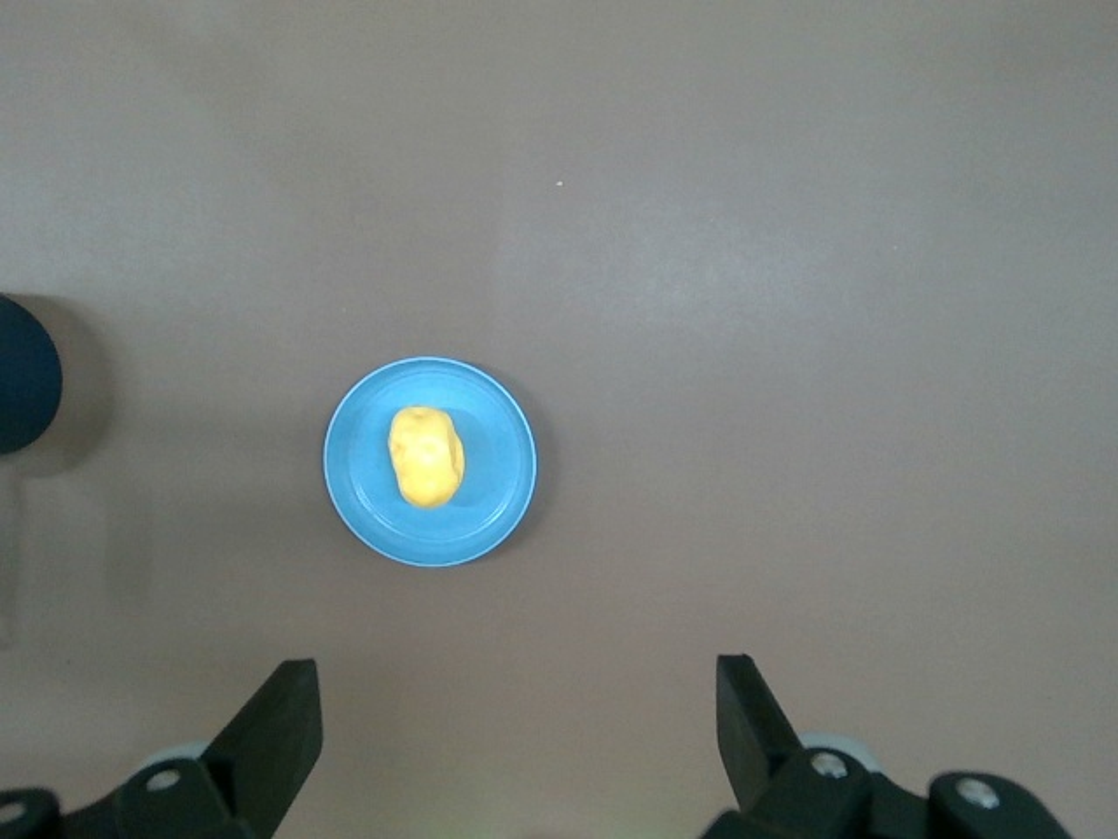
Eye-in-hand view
In camera coordinates, the pot has a depth of 59 cm.
Side to side, the width of the plate is about 20 cm.
